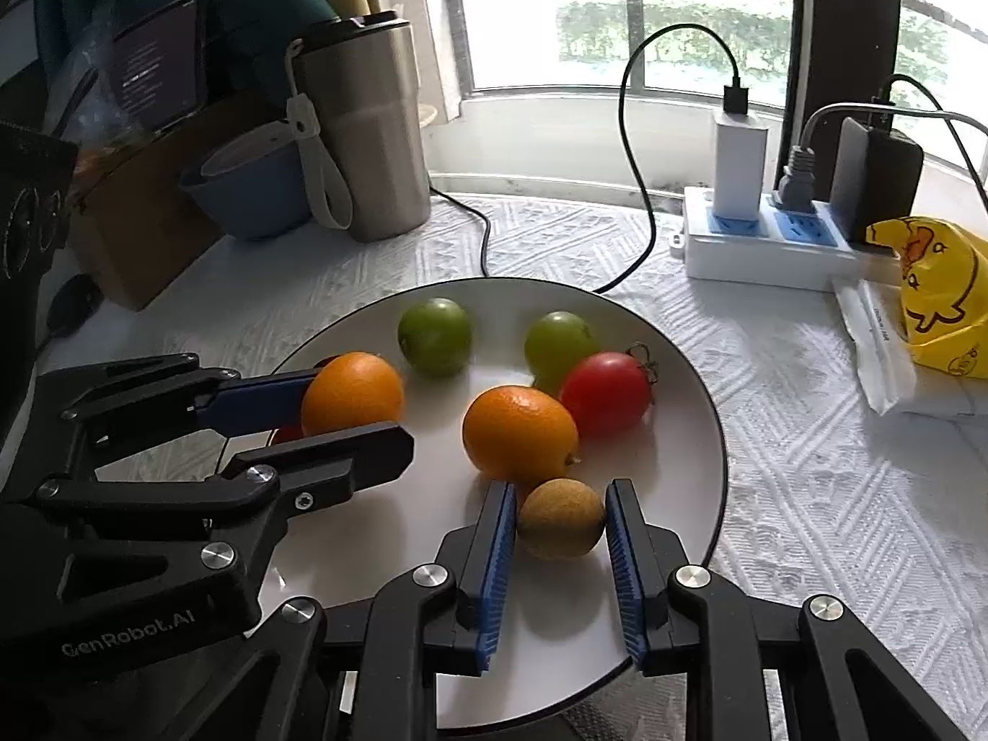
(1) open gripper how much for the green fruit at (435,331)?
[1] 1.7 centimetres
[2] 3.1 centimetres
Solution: [2] 3.1 centimetres
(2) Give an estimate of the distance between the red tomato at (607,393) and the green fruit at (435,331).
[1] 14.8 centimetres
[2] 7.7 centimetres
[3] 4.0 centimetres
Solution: [2] 7.7 centimetres
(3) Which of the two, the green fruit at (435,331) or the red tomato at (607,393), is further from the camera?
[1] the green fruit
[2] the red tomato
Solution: [1] the green fruit
